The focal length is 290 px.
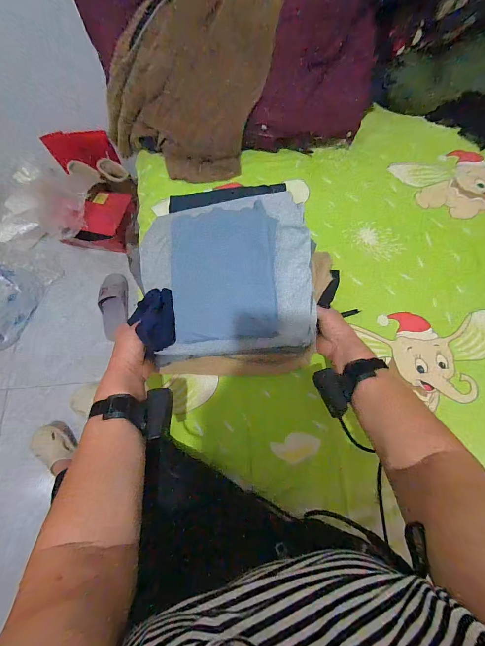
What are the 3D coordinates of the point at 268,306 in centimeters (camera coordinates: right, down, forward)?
(3.9, -2.5, 42.4)

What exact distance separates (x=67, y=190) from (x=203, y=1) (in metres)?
0.99

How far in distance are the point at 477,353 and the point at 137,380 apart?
2.023 feet

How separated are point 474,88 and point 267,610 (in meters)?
1.17

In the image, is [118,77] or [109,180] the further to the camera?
[109,180]

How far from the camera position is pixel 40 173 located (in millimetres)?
1172

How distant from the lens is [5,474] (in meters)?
1.02

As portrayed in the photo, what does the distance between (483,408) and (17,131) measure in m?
1.64

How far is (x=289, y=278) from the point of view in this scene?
1.385ft

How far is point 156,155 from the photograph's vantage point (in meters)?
0.71

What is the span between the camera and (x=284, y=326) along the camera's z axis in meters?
0.42

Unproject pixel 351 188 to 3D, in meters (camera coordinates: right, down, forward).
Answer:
(0.265, -0.327, 0.705)

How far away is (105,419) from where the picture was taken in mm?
362

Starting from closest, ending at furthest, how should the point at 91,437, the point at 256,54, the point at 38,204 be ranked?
the point at 91,437 < the point at 256,54 < the point at 38,204

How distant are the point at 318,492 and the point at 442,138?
0.89 meters

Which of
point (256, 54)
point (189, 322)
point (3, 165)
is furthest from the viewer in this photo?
point (3, 165)

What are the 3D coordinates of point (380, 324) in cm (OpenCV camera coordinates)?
(27.7, 0.3, 58.1)

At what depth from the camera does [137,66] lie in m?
0.66

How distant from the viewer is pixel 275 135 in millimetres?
711

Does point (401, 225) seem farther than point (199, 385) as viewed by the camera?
Yes

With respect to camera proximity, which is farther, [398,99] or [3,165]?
[3,165]

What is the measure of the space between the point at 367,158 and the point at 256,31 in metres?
0.38

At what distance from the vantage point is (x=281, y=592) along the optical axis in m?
0.24
